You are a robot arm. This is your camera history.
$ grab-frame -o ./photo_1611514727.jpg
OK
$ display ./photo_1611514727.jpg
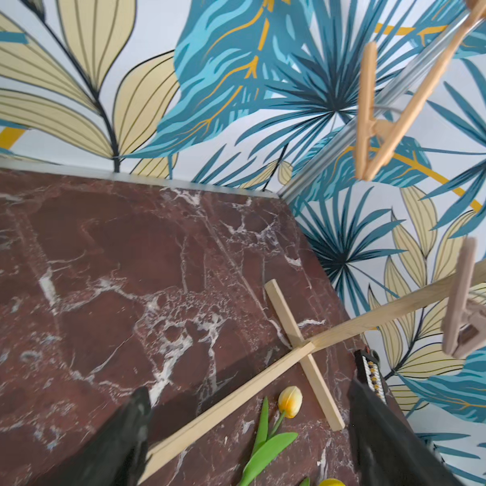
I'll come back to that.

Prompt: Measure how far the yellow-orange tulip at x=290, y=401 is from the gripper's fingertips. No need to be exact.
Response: 374 mm

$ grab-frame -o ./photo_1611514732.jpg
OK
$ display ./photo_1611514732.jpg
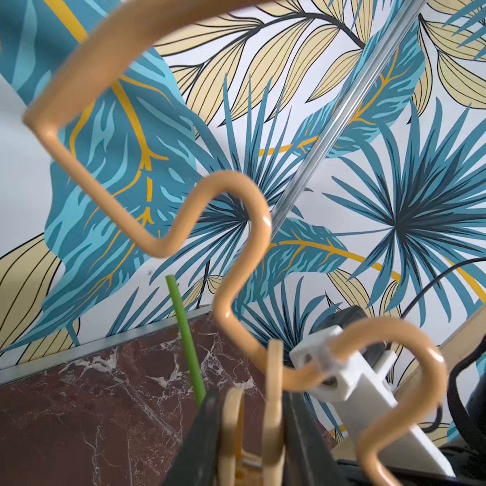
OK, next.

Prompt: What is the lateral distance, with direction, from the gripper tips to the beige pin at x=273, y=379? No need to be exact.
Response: 7 mm right

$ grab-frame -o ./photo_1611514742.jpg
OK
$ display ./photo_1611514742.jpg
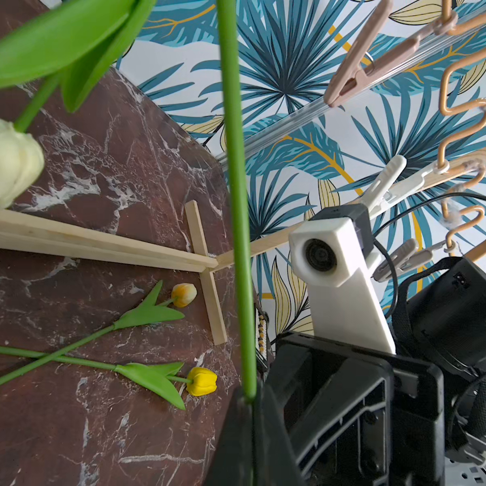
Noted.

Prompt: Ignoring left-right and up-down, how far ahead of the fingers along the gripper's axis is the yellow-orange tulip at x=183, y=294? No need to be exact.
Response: 281 mm

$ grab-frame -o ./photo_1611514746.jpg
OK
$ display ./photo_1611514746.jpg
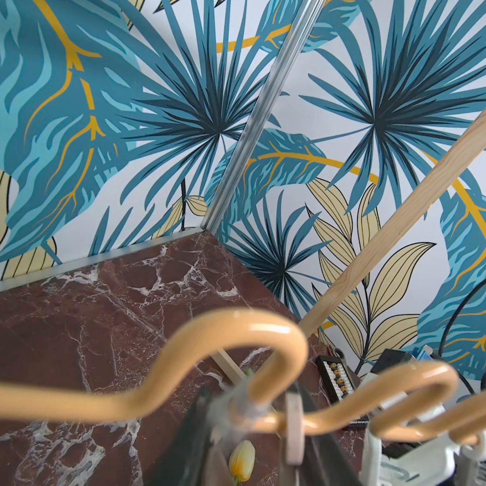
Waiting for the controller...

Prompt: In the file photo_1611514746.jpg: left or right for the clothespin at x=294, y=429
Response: right

